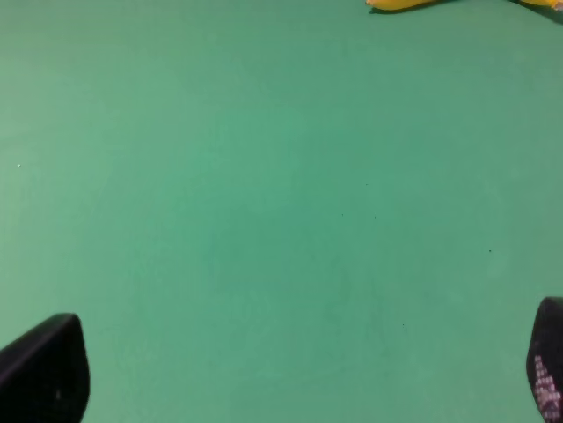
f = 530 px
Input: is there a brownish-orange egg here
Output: no
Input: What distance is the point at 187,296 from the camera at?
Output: 0.380 m
